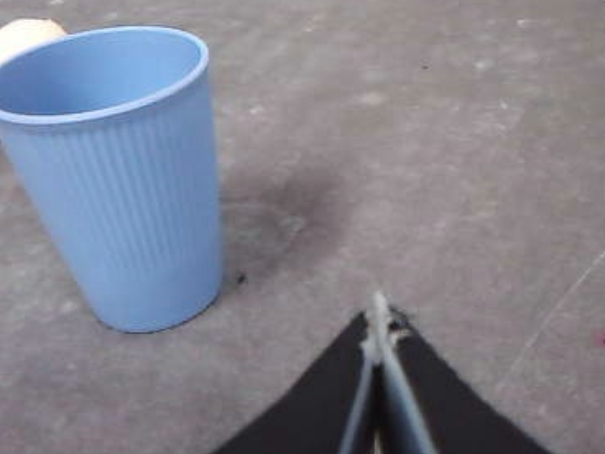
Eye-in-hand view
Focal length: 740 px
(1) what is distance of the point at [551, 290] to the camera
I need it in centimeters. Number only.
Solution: 30.8
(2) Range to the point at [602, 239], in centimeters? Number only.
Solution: 32.9
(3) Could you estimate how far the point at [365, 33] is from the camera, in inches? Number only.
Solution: 22.0
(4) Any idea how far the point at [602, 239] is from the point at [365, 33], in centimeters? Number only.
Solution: 29.2
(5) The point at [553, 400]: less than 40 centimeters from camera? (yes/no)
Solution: Yes
